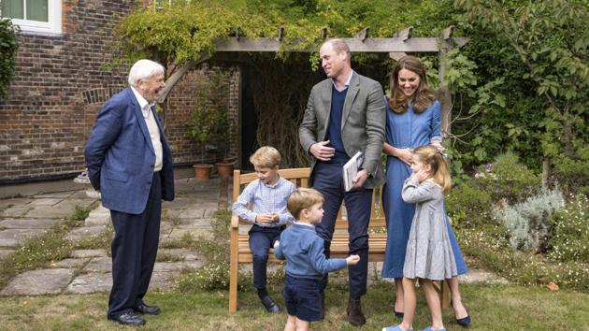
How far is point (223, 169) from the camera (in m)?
12.758
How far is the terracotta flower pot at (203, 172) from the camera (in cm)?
1296.1
